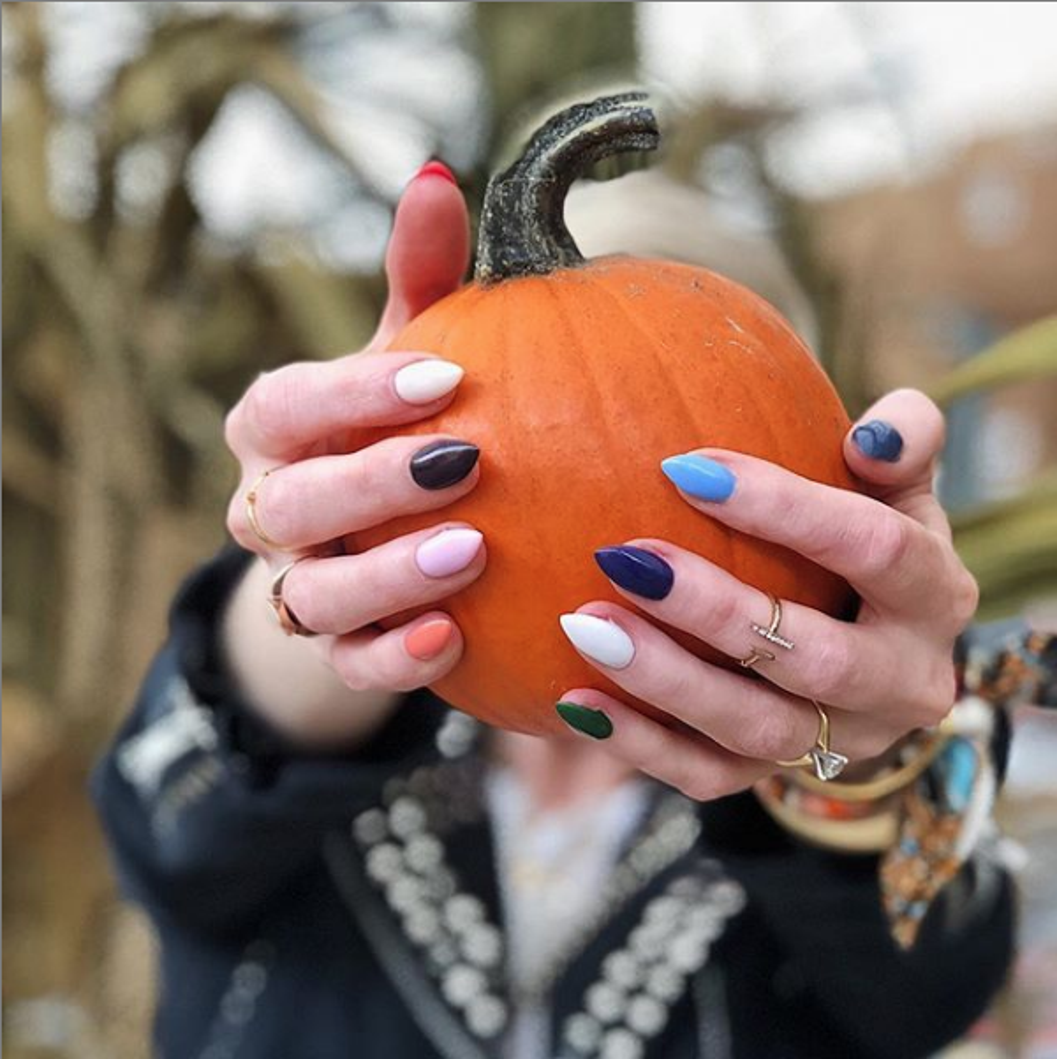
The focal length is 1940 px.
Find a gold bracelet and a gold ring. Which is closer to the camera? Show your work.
Gold bracelet: pixel (879, 781), depth: about 52.9 cm
Gold ring: pixel (280, 605), depth: about 43.3 cm
Comparison: 43.3 < 52.9
Answer: gold ring
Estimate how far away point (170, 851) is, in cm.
62.2
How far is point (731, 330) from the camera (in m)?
0.43
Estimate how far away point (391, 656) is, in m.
0.41
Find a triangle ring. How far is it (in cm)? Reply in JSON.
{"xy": [820, 753], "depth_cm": 42.4}
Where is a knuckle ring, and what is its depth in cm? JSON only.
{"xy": [768, 636], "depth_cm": 39.3}
